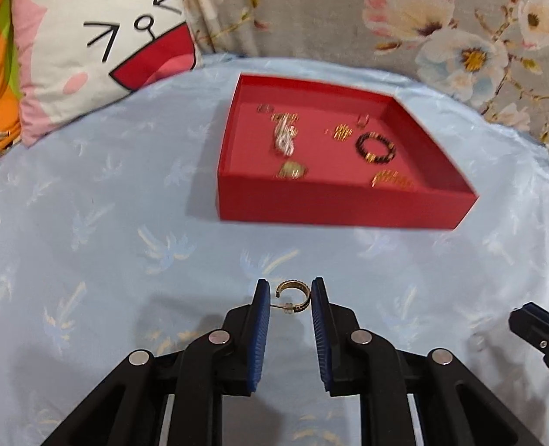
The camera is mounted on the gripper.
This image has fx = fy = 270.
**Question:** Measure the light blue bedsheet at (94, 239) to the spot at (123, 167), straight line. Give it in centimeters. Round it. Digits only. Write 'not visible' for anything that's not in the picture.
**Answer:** 10

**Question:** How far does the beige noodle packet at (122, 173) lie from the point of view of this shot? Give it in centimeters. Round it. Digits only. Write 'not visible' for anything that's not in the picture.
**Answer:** not visible

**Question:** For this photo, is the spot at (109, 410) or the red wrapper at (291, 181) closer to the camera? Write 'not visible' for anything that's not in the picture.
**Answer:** not visible

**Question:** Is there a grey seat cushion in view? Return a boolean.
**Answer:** False

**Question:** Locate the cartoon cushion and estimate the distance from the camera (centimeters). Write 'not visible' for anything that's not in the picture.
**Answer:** (107, 48), 28 cm

